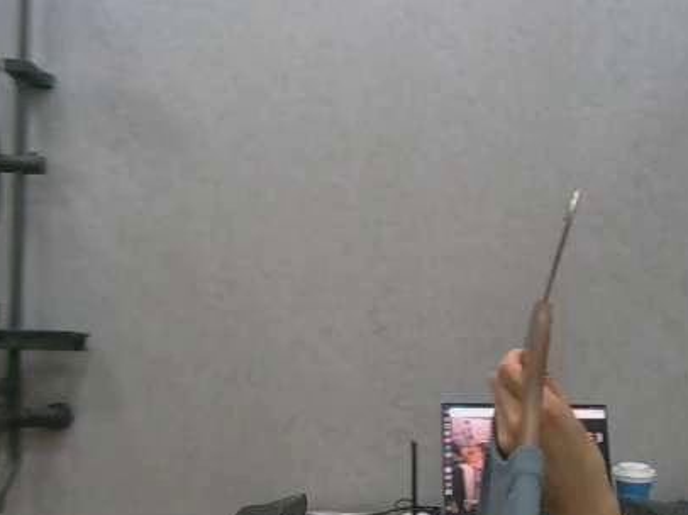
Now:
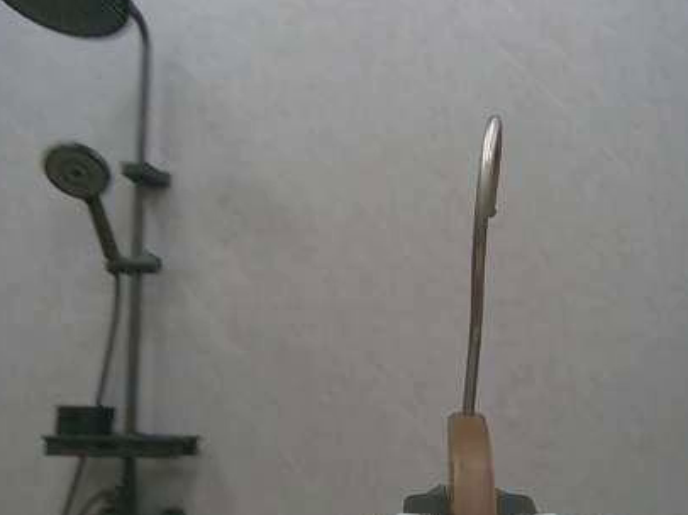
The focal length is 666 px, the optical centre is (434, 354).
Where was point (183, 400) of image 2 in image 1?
[69, 300]
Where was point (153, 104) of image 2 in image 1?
[33, 2]
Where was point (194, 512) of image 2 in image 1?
[81, 405]
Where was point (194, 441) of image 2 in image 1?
[82, 337]
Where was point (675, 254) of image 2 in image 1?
[523, 189]
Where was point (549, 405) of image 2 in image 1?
[415, 313]
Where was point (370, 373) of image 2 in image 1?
[256, 280]
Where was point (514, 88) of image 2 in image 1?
[393, 30]
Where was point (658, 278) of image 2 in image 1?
[509, 208]
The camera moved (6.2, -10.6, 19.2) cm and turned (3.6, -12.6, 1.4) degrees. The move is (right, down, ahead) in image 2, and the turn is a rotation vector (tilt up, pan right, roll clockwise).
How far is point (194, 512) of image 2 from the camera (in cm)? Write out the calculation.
Same point in image 1: (81, 405)
Lens distortion: small
With the camera's turn undone = (81, 405) rotated by (-3.6, 12.6, -1.4) degrees = (252, 448)
Shift in y = 448 - 512 = -64 px
Pixels from centre = 448 - 354 = 94 px
Depth = (focal length · move down - pixels from centre · move ahead) / shift = (666 · (-10.6) - 94 · 19.2) / (-64) = (-7059.6 - 1804.8) / (-64) = -8864.4 / (-64) = 138.5 cm
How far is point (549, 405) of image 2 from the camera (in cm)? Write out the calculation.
Same point in image 1: (415, 313)
Lens distortion: small
With the camera's turn undone = (415, 313) rotated by (-3.6, 12.6, -1.4) degrees = (562, 353)
Shift in y = 353 - 405 = -52 px
Pixels from centre = 353 - 354 = -1 px
Depth = (focal length · move down - pixels from centre · move ahead) / shift = (666 · (-10.6) - (-1) · 19.2) / (-52) = (-7059.6 - (-19.2)) / (-52) = -7040.4 / (-52) = 135.4 cm
